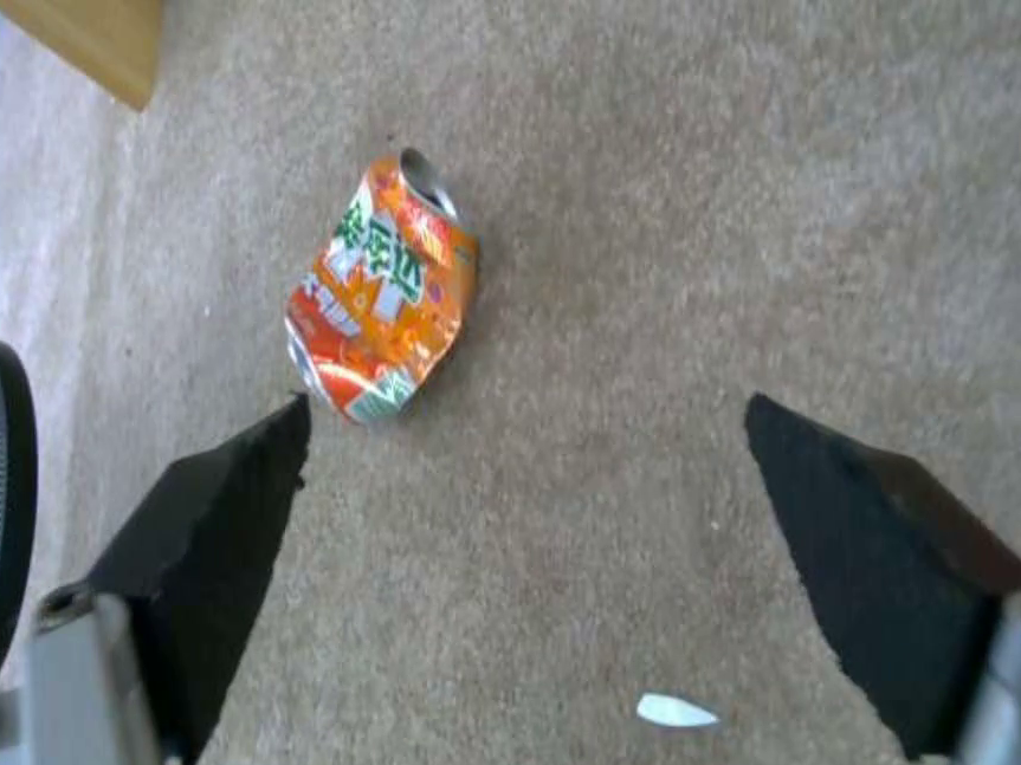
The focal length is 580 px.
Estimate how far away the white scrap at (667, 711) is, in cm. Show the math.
Actual span ≈ 3.0 cm
Opposite edges: (636, 705), (717, 721)
Apparent span = √((717 - 636)² + (721 - 705)²) = 83 px
Distance from the camera = focal length · actual span / apparent span = 580 · 3.0 / 83 = 21.0 cm
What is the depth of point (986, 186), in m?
0.198
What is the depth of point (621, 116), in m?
0.278
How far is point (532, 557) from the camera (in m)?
0.264
